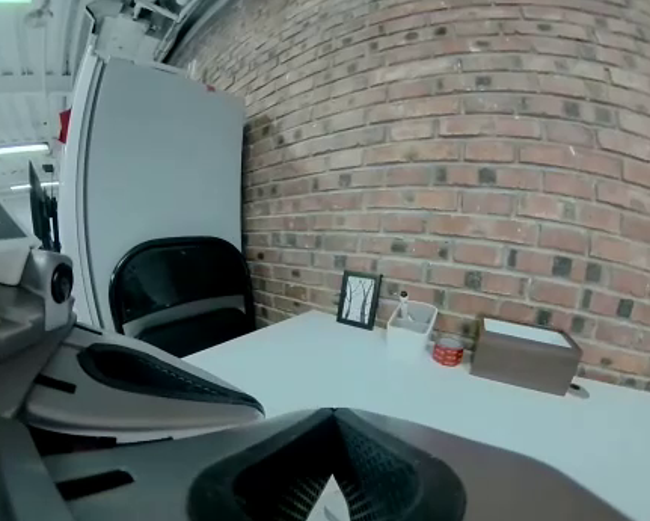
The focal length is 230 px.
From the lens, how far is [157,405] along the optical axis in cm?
6.2

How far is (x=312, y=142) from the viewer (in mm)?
687

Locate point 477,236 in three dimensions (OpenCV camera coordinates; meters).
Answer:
(0.330, -0.063, 0.444)

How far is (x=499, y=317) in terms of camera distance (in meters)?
0.414

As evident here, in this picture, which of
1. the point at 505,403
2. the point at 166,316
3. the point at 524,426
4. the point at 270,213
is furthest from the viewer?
the point at 270,213

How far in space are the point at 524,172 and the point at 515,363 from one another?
0.385 meters

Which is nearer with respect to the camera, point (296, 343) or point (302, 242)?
point (296, 343)

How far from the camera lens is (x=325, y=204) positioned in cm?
67.7

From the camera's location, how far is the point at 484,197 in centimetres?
43.0

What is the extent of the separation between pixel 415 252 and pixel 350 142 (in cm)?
35.0

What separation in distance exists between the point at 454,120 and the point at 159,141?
0.753 metres

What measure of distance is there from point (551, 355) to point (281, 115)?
0.986m

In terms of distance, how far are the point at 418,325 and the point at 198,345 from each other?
24.79 inches

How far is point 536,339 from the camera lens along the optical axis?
0.318 metres

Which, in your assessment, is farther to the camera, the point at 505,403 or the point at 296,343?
the point at 296,343

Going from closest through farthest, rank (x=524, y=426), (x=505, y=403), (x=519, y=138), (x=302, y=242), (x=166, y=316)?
1. (x=524, y=426)
2. (x=505, y=403)
3. (x=519, y=138)
4. (x=166, y=316)
5. (x=302, y=242)

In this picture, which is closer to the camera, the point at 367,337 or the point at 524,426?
the point at 524,426

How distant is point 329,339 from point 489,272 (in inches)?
15.74

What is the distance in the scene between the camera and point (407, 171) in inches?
20.79

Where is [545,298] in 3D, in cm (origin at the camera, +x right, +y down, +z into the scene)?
(46.3, 6.0, 35.5)

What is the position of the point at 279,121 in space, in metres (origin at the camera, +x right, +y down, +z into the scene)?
(-0.160, -0.490, 0.763)

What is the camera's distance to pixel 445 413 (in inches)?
10.28

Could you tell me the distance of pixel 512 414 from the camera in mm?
232
